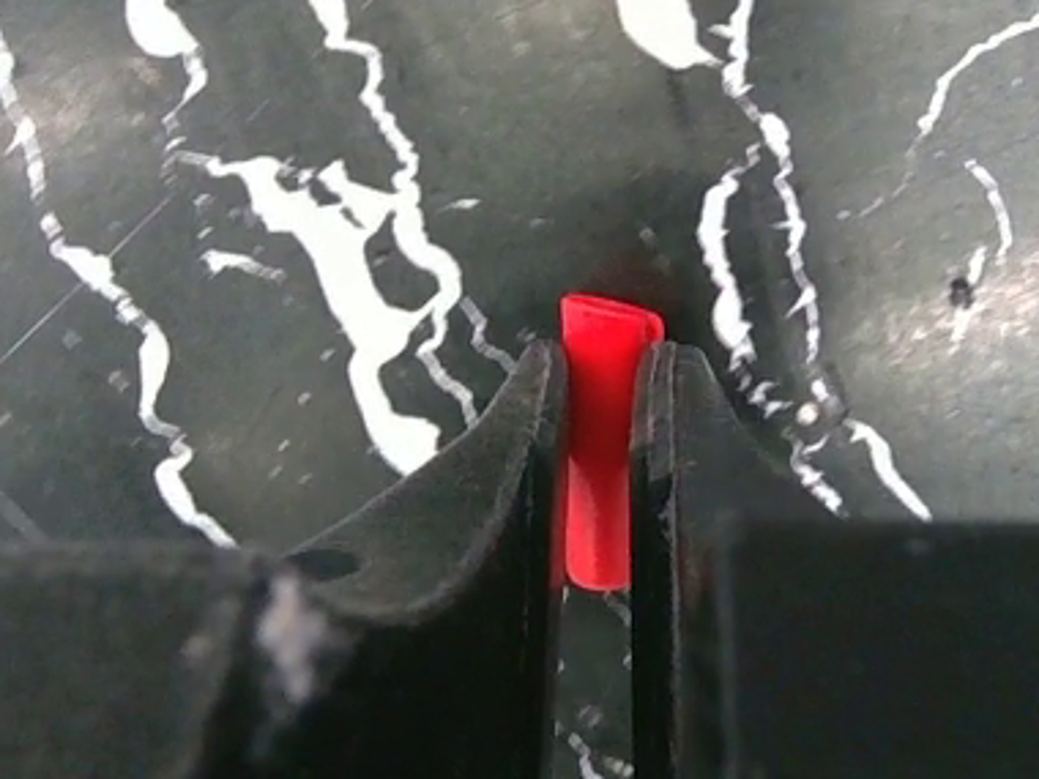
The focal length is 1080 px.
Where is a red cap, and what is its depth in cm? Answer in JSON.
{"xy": [605, 334], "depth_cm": 14.4}
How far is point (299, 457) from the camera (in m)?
0.162
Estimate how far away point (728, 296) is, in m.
0.153
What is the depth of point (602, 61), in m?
0.147
